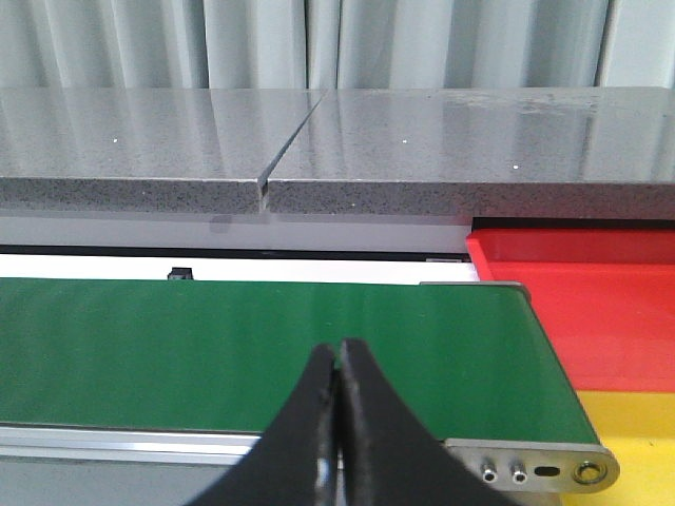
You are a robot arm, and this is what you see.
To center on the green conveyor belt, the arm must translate left.
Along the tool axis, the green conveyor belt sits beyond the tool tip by 17.4 cm.
